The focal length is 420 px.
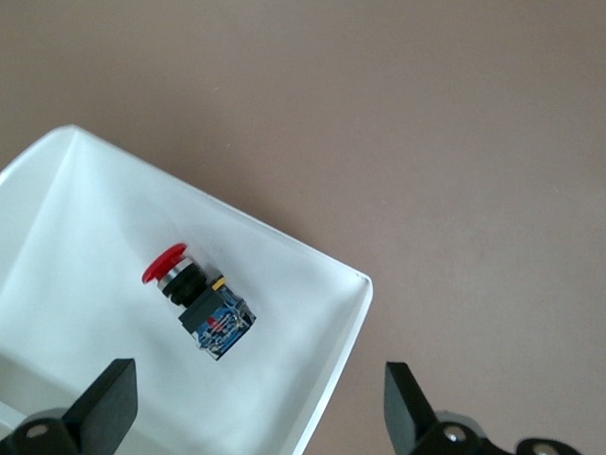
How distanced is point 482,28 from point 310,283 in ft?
1.02

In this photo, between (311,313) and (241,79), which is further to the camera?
(241,79)

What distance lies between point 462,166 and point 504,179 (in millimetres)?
42

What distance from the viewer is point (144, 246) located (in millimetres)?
312

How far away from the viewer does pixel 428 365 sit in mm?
429

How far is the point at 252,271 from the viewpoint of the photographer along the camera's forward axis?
11.93 inches

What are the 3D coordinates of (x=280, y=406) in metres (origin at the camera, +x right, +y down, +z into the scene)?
(-0.017, 0.131, 0.312)

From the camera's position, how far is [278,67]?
437mm

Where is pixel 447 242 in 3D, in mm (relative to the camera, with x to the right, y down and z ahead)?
(143, 15, 423)

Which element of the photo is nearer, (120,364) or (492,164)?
(120,364)

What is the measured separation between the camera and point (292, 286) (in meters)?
0.30

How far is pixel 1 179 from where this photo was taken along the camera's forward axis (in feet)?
0.93

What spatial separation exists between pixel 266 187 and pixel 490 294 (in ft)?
0.81

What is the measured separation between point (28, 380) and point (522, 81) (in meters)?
0.51

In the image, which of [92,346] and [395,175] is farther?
[395,175]

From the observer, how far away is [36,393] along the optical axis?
31.7 cm

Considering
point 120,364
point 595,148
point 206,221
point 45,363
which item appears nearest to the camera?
point 120,364

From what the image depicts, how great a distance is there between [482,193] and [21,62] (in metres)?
0.53

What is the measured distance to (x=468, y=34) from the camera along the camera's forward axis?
0.41m

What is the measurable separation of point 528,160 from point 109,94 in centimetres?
44.3

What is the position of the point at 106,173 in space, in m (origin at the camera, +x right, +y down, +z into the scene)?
(-0.147, -0.041, 0.312)

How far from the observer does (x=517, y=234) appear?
41.5 centimetres

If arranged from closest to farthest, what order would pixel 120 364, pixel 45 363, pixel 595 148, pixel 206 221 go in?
pixel 120 364, pixel 206 221, pixel 45 363, pixel 595 148
